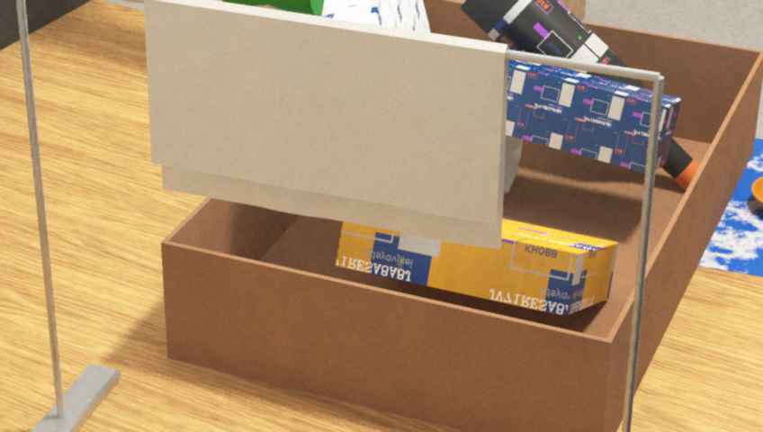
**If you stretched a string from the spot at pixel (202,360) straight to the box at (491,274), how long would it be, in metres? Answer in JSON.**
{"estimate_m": 0.27}

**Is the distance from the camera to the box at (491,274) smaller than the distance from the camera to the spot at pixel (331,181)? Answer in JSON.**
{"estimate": false}

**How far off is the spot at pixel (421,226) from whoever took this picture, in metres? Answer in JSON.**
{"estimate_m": 1.31}

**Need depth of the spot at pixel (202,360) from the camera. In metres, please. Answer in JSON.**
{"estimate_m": 1.59}

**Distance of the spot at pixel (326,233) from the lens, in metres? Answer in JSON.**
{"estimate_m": 1.80}

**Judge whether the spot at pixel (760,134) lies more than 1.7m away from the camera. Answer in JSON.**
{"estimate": true}

